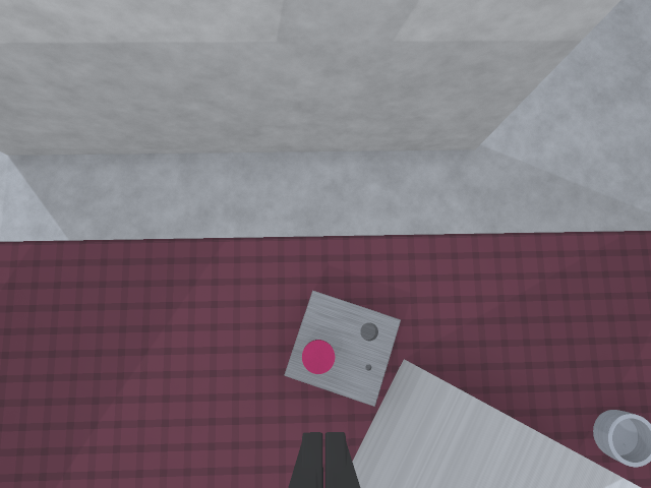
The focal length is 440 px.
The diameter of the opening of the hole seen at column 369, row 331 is 1.2cm.
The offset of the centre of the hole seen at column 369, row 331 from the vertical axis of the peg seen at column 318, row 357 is 3.7cm.
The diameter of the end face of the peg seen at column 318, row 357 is 2.1cm.
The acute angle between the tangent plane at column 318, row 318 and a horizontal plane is 0°.
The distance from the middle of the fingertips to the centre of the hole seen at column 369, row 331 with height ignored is 4.5cm.
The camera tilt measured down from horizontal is 81°.
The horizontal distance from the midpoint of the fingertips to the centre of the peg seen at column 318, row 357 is 1.4cm.
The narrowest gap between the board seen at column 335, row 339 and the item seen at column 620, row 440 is 14.9cm.
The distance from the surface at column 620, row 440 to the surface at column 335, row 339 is 20.6cm.
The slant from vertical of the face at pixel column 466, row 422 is 39°.
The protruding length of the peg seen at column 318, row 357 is 0.8cm.
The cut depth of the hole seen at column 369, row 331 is 1.3cm.
